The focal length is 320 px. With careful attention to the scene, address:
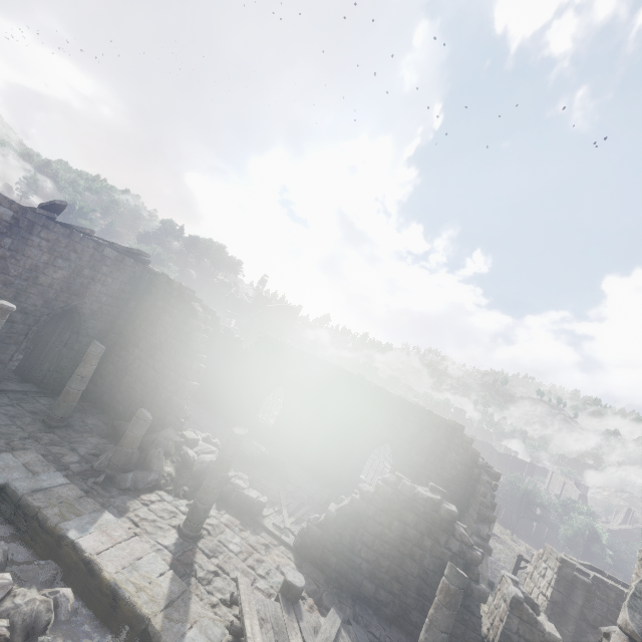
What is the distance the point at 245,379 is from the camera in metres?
24.0

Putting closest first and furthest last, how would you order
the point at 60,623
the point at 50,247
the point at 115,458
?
the point at 60,623
the point at 115,458
the point at 50,247

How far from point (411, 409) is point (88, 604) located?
57.4ft

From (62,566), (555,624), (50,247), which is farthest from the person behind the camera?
(555,624)

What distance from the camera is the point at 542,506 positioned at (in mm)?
47188

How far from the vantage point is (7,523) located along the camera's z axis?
762 cm

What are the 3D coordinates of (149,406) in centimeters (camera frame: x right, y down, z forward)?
(-764, 383, 1434)

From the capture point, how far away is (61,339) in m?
14.4

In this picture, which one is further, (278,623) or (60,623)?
(278,623)

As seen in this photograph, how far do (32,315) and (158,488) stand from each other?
8.40 m

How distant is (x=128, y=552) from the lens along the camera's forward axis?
7598 mm

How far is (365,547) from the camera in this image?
35.5 ft

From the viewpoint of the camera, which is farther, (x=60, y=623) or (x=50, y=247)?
(x=50, y=247)

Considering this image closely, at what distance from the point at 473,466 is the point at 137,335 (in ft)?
65.2

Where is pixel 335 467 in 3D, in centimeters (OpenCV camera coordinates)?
(94, 952, 2080)

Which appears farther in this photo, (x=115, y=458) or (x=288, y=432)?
(x=288, y=432)

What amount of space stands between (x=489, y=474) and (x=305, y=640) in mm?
15028

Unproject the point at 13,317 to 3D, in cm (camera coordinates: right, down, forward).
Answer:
(-1156, -13, 1207)

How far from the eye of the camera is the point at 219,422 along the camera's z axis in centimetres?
2166

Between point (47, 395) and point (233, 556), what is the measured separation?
1086 cm

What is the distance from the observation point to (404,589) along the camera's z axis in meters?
10.3

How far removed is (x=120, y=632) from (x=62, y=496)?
3788 mm

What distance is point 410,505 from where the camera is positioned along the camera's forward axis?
10828 mm
